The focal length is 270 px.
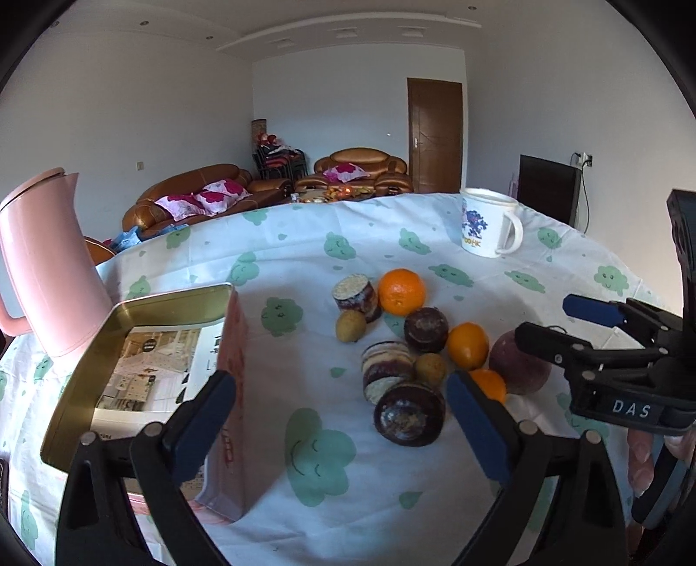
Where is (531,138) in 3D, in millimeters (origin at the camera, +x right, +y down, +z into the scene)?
(1721, -1442, 1607)

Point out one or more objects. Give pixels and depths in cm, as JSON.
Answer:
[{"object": "open pink rectangular tin", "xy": [165, 348], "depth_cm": 22.3}]

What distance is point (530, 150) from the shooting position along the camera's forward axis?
1.672 m

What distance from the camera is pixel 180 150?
239.2 centimetres

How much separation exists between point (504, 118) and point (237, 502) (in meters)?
3.394

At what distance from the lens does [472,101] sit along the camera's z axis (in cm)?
275.0

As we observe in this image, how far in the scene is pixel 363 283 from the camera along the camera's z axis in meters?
0.240

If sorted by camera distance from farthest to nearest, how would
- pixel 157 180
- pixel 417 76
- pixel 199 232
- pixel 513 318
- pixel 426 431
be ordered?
pixel 417 76 → pixel 157 180 → pixel 199 232 → pixel 513 318 → pixel 426 431

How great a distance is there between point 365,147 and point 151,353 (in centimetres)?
427.0

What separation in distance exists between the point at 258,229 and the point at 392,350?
30.1 centimetres

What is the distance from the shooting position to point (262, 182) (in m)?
3.232

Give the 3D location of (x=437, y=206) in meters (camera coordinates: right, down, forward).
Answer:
(0.180, -0.171, 0.452)

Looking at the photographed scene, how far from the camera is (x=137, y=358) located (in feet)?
0.682

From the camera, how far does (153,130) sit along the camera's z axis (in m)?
1.921

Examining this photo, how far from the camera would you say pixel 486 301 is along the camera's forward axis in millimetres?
271

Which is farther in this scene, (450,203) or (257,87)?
(257,87)

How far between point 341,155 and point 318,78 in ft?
4.923

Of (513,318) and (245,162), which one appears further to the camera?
(245,162)
